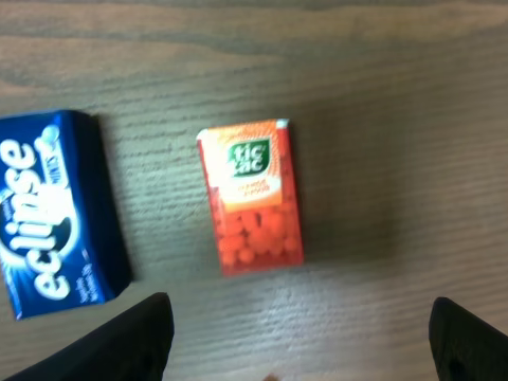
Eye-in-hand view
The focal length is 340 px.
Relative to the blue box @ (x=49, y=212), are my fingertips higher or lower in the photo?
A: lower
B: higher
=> A
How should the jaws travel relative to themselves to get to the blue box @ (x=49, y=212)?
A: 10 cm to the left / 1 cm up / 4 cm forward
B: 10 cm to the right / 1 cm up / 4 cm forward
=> A
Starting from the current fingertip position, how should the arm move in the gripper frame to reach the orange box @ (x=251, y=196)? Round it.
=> 2 cm to the left / 1 cm up / 6 cm forward
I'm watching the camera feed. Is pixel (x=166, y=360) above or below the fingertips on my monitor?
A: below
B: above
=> A
